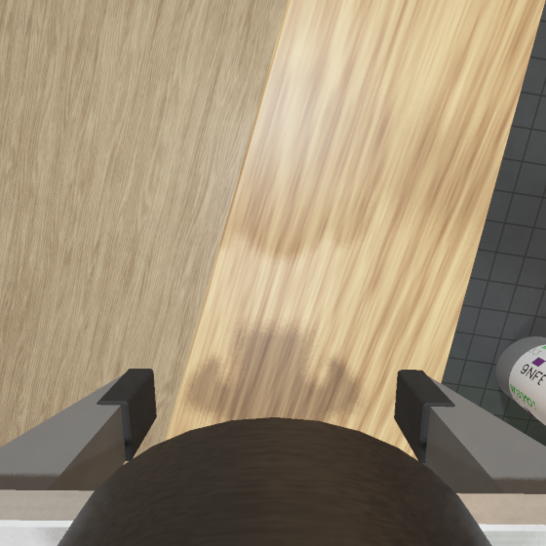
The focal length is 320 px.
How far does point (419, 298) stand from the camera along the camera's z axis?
0.25m

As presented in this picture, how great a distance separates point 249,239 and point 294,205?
42 millimetres

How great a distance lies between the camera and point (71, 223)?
1106 millimetres

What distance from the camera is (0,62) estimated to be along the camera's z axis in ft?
3.33

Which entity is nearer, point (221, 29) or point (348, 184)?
point (348, 184)

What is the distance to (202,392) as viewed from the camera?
0.26 metres

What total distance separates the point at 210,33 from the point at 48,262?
927 millimetres

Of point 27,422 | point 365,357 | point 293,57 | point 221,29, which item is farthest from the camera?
point 27,422

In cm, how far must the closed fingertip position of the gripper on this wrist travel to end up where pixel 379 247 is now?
17.1

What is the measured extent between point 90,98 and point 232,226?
1098mm

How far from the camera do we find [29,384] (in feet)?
4.00

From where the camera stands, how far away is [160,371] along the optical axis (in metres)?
1.21

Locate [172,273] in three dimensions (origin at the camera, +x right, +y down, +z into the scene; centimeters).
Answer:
(-35.4, 0.2, 113.4)

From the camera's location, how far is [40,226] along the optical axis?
1109 mm

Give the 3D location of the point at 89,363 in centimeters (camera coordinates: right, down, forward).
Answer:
(-68.2, 33.5, 120.1)

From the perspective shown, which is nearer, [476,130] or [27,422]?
[476,130]

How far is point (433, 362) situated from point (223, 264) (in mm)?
181

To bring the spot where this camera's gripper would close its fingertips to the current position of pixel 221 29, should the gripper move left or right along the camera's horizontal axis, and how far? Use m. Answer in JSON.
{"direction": "left", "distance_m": 0.157}

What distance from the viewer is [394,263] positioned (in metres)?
0.24

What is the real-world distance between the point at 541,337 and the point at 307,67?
264mm

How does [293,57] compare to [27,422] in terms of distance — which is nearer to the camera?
[293,57]

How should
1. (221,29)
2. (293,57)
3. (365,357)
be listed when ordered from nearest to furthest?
(293,57), (365,357), (221,29)

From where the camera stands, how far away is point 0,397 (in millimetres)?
1232

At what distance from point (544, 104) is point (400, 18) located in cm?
11.4

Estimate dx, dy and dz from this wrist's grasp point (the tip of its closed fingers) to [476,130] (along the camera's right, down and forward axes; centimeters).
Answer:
(14.0, -13.5, 12.5)

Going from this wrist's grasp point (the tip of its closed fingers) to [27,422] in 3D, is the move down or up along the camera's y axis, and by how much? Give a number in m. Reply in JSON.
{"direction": "down", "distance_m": 0.542}

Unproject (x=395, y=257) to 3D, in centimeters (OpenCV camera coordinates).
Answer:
(9.1, -1.1, 24.0)
